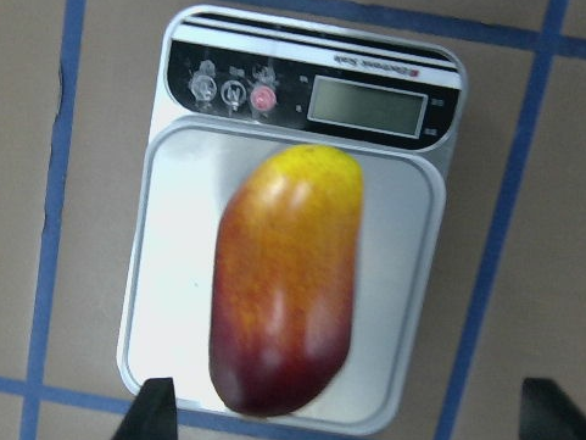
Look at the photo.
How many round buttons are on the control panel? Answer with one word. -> Three
the depth at pixel (463, 318)? -> 32.5 centimeters.
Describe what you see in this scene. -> A red and yellow mango-like fruit rests on the pale tray of an electronic scale with a black control panel. The scale sits on a brown tiled surface with blue lines between the tiles. Dark gripper tips show at the bottom edge.
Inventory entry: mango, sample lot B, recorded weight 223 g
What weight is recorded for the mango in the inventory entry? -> The recorded weight is 223 g.
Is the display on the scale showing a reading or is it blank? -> The display looks blank.
